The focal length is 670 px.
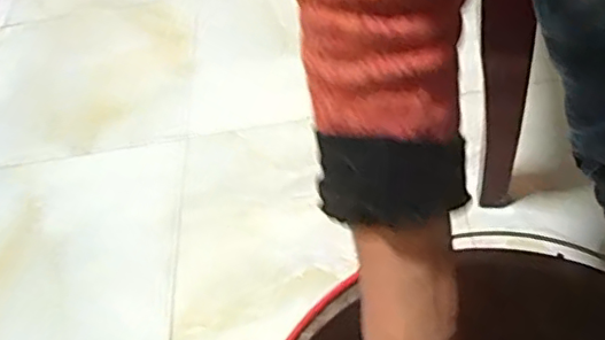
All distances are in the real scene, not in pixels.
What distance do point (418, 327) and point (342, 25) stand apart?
0.140 m

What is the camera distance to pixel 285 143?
78.7 cm

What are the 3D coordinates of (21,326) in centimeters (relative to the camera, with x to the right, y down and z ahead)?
(-27.1, 15.2, 66.0)

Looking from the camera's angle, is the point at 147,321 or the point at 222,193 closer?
the point at 147,321

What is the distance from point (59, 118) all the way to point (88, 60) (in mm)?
125

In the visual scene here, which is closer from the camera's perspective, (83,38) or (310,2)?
(310,2)

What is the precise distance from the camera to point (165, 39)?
3.149 feet

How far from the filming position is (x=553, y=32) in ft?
1.289

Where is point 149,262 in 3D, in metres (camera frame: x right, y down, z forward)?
(-0.155, 0.094, 0.689)

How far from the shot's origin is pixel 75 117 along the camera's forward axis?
2.822 ft

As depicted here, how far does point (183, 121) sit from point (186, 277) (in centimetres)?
22.6

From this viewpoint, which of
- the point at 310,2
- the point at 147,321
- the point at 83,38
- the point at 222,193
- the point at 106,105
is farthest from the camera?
the point at 83,38

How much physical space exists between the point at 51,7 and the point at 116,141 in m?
0.358

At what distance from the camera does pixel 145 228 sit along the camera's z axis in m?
0.720

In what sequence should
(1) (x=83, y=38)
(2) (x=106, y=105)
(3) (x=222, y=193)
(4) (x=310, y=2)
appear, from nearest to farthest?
(4) (x=310, y=2) < (3) (x=222, y=193) < (2) (x=106, y=105) < (1) (x=83, y=38)

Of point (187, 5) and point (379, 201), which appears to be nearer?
point (379, 201)

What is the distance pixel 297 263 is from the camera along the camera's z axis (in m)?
0.672

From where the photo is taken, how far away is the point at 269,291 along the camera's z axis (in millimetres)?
657

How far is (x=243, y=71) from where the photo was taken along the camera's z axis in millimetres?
874

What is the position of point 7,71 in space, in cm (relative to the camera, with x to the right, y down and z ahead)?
(-40.4, -13.5, 94.2)

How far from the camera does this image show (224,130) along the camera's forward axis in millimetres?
810

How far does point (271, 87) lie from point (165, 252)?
0.864ft

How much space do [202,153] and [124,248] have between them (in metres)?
0.144
